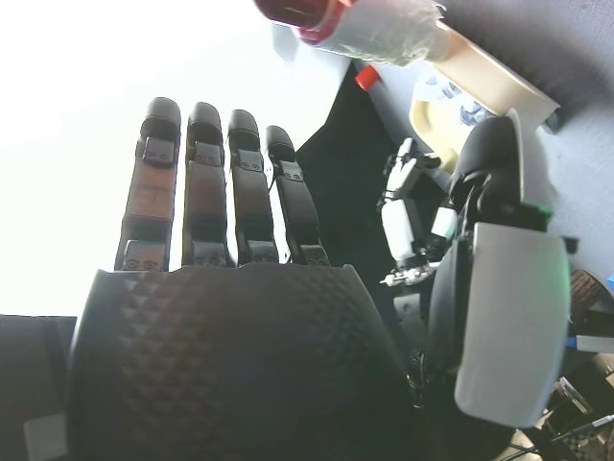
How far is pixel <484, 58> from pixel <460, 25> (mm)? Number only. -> 65
